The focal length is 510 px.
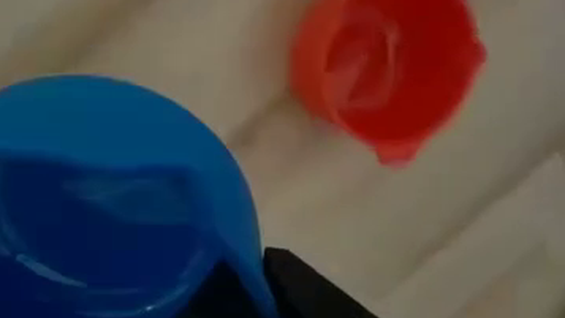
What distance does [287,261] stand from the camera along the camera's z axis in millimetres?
97

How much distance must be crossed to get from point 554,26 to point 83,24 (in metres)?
0.258

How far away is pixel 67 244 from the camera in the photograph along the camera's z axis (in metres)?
0.128

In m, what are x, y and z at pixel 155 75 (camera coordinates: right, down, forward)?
(-0.058, -0.038, 0.230)

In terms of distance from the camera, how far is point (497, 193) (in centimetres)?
32.5

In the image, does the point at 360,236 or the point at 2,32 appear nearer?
the point at 2,32

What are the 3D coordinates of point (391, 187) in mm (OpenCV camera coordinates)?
(59, 16, 294)

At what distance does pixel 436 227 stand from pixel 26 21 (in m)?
0.244

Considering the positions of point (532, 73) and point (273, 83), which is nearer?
point (273, 83)

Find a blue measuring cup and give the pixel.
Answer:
[26,268]

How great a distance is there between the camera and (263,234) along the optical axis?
269 mm

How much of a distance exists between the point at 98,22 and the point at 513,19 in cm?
22.2

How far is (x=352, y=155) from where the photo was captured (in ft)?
0.918

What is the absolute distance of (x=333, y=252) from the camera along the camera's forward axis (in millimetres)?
288

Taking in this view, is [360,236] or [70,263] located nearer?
[70,263]

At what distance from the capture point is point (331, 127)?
27.1 centimetres

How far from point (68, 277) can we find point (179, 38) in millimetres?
135

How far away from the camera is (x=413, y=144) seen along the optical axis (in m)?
0.237
